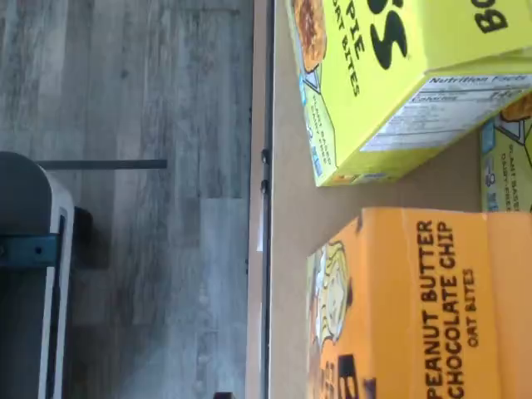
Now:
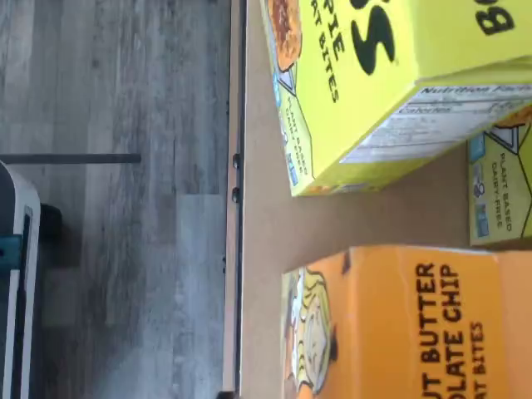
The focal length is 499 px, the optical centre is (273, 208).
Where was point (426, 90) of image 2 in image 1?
[434, 80]
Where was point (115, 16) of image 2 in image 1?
[143, 28]
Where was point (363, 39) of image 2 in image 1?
[380, 39]
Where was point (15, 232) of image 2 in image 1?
[51, 231]
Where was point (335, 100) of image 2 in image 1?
[356, 94]
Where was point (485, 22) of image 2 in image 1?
[482, 22]
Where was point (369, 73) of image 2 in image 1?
[386, 68]
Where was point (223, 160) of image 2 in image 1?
[245, 165]
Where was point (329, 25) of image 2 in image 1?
[351, 29]
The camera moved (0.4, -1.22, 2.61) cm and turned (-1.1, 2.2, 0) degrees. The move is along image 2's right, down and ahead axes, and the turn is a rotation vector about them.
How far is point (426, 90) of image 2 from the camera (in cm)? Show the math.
In image 1: (434, 80)
Lens distortion: small
With the camera's turn undone = (434, 80) rotated by (1.1, -2.2, 0) degrees = (414, 71)
Disparity in y = 71 − 90 = -19 px
Pixels from centre = 71 − 208 = -137 px
Depth = (focal length × move down − pixels from centre × move ahead) ÷ disparity = (499 × (-1.22) − (-137) × 2.61) ÷ (-19) = (-608.78 − (-357.57)) ÷ (-19) = -251.21 ÷ (-19) = 13.2 cm
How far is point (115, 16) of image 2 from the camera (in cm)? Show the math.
In image 1: (143, 28)
Lens distortion: small
With the camera's turn undone = (143, 28) rotated by (1.1, -2.2, 0) degrees = (121, 15)
Disparity in x = 121 − 115 = 6 px, too small to triangulate
Depth ≈ 104.8 cm
